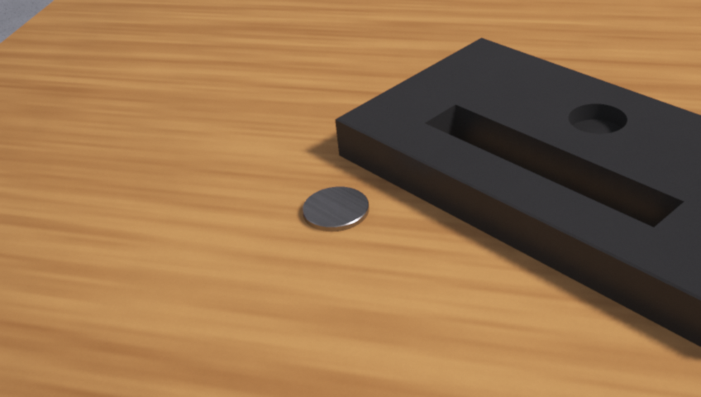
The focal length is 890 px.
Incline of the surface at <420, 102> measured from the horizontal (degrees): 0
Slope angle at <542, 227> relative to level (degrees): 89
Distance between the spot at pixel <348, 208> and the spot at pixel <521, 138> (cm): 5.4
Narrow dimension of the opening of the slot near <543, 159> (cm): 1.4
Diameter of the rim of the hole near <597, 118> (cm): 1.6
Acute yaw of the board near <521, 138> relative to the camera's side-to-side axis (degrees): 47
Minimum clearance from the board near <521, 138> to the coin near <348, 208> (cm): 1.0
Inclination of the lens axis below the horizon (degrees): 36
